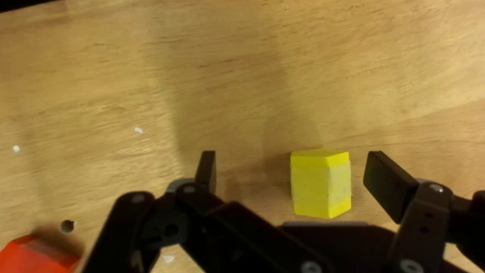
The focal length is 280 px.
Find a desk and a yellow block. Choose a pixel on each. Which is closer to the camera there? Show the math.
Desk: at (227, 57), depth ≈ 20.0 cm
Yellow block: at (320, 184), depth ≈ 18.0 cm
Comparison: 18.0 < 20.0
Answer: yellow block
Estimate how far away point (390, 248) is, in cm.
7.4
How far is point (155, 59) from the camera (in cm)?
19.6
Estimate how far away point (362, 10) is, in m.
0.207
